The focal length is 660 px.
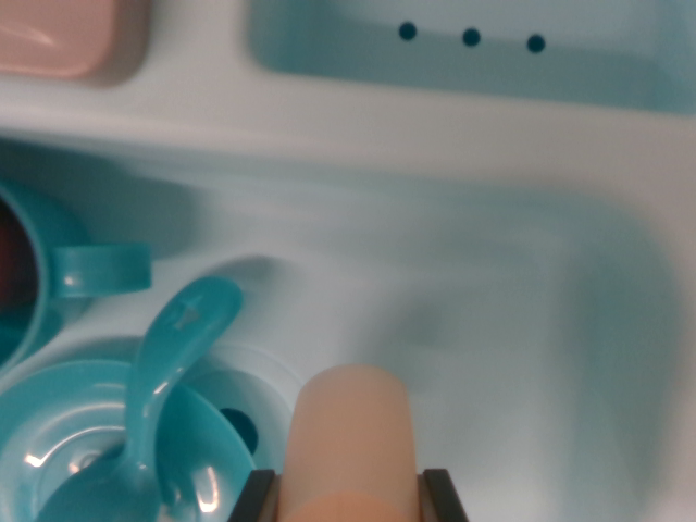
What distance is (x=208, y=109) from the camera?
0.431 ft

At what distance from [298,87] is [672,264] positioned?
0.081m

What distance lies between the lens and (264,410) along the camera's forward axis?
20.2 cm

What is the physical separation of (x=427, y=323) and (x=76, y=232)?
0.101m

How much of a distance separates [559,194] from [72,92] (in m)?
0.098

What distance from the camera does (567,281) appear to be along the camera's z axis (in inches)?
7.36

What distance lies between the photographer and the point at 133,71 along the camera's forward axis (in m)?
0.128

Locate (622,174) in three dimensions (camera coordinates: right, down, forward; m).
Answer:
(0.052, -0.018, 0.129)

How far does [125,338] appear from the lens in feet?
0.658

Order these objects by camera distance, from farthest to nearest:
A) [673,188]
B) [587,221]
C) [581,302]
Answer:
[581,302] → [587,221] → [673,188]

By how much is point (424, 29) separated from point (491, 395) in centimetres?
10.4

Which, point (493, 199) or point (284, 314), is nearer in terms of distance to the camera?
point (493, 199)

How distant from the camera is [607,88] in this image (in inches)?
6.54

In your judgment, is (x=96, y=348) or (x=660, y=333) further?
(x=96, y=348)

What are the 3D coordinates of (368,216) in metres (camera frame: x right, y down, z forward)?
(0.004, -0.015, 0.190)

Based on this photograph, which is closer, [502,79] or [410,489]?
[410,489]

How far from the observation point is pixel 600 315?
17.6 cm

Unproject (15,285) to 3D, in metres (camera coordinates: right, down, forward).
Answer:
(-0.089, 0.005, 0.177)

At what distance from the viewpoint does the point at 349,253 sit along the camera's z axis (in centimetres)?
19.3

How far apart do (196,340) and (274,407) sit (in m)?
0.039

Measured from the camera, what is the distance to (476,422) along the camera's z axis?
19.8 centimetres

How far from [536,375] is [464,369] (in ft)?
0.067

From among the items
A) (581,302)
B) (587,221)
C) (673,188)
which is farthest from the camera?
(581,302)
